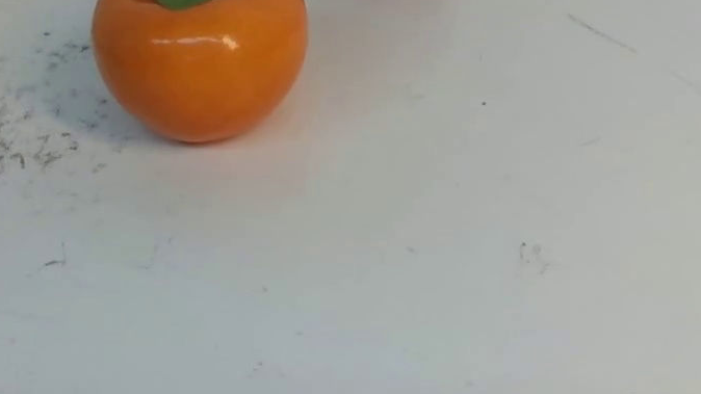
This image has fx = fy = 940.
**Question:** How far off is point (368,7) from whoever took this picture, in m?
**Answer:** Close to 0.452 m.

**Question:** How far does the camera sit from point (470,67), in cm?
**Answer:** That's 41.2 cm.

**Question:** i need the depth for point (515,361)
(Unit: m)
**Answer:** The depth is 0.286 m.

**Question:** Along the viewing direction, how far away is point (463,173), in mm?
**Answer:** Roughly 356 mm from the viewpoint.

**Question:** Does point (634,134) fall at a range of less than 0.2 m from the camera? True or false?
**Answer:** False

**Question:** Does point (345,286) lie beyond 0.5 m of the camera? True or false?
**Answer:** False

